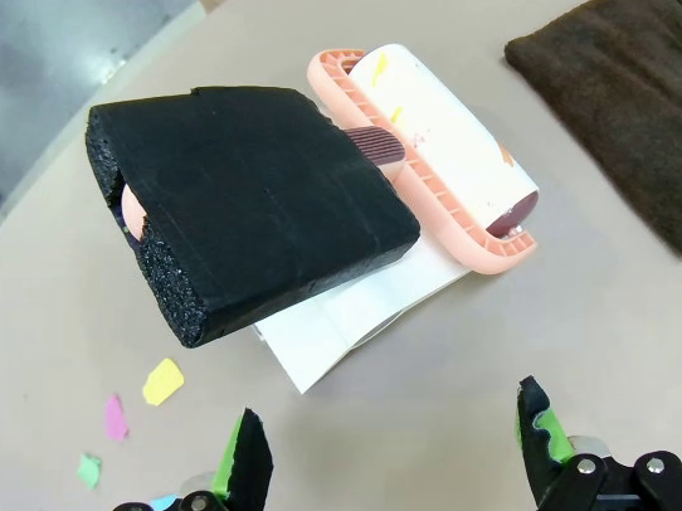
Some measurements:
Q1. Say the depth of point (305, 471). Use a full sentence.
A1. Seen from the camera, point (305, 471) lies at a depth of 23.6 cm.

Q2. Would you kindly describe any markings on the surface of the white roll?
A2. It has a few small yellow and orange marks, along with some faint pinkish specks.

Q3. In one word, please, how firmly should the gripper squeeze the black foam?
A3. Gently

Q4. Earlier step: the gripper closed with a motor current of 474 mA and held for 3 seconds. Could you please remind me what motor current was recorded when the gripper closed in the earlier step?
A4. The motor current recorded when the gripper closed was 474 mA.

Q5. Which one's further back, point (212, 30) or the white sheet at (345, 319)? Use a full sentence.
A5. Comparing how far point (212, 30) and the white sheet at (345, 319) are from the camera, the farther is point (212, 30).

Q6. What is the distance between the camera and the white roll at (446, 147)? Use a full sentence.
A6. The estimated depth of the white roll at (446, 147) from the camera is 19.4 cm.

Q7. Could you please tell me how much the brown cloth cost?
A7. Sorry, the photo can't show that.

